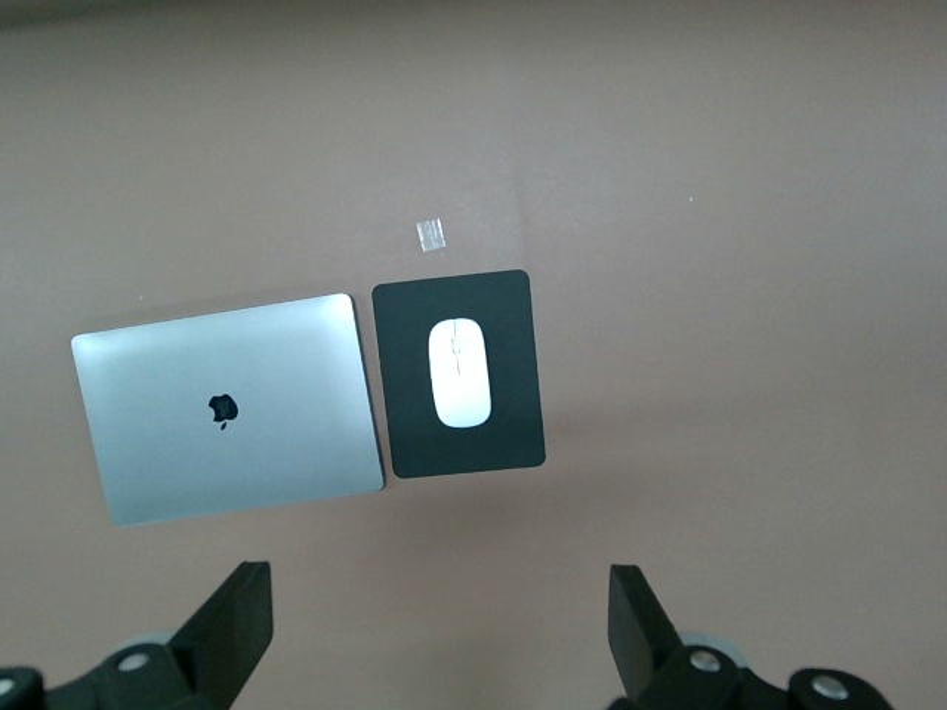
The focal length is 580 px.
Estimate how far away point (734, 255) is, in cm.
57.9
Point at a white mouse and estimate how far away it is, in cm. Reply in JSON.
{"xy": [455, 343], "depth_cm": 59.4}
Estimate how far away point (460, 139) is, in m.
0.574
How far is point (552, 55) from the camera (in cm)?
56.2
